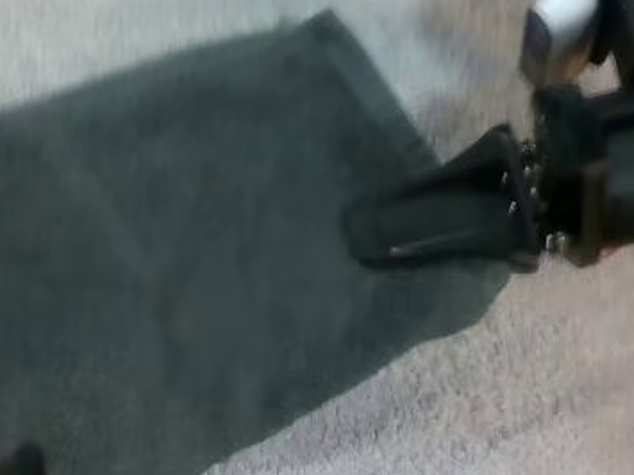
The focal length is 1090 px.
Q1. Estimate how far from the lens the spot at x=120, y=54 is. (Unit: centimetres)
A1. From the lens, the spot at x=120, y=54 is about 40.5 centimeters away.

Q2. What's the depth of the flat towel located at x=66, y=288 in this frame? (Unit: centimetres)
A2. The distance from the camera to the flat towel located at x=66, y=288 is 36.8 centimeters.

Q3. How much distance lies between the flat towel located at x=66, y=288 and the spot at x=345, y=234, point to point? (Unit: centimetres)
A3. Measured point to point, the flat towel located at x=66, y=288 and the spot at x=345, y=234 are 12.0 centimeters apart.

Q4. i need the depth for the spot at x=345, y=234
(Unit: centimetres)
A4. The camera's distance to the spot at x=345, y=234 comes out to 43.7 centimeters.

